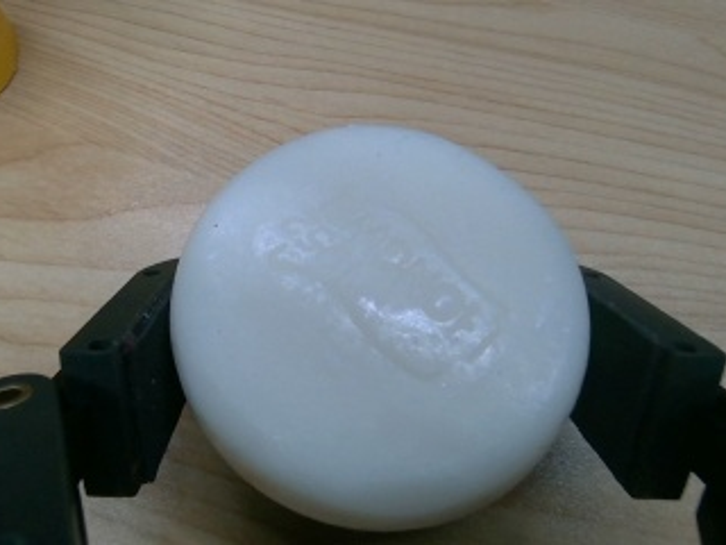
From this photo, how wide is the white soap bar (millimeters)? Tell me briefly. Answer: Close to 59 millimeters.
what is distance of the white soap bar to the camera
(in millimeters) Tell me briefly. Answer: Roughly 67 millimeters.
